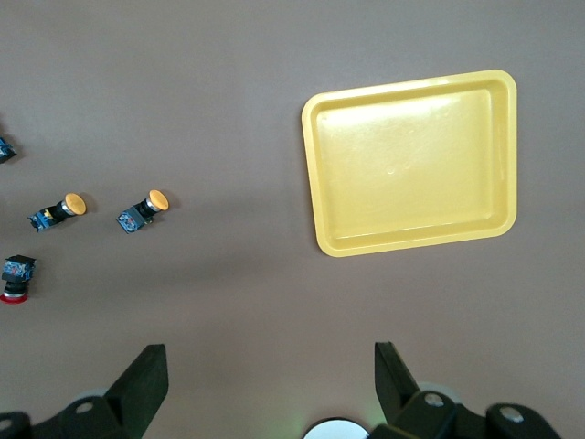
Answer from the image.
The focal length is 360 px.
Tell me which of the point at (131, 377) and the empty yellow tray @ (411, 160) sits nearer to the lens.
the point at (131, 377)
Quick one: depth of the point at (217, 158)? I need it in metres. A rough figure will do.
0.58 m
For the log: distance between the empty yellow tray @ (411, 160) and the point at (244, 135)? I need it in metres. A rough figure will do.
0.28 m
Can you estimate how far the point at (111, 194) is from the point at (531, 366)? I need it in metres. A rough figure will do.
0.83 m
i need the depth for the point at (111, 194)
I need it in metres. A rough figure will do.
0.60 m
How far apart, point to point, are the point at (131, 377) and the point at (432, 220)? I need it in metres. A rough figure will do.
0.57 m
